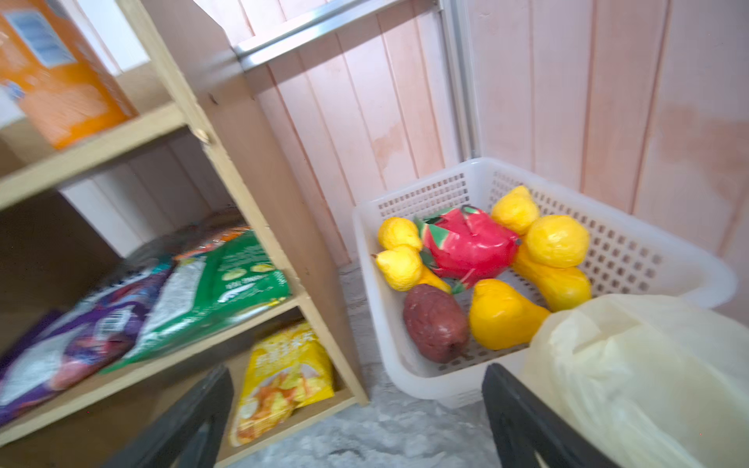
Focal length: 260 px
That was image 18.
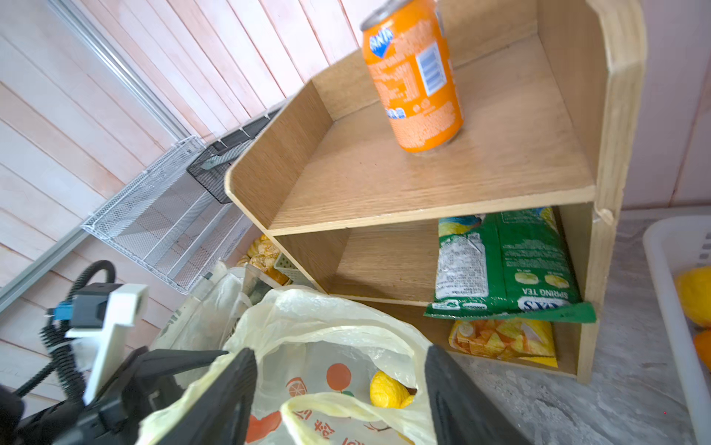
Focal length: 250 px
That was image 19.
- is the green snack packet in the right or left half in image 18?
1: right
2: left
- 2
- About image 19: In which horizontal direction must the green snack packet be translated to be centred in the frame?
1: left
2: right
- 1
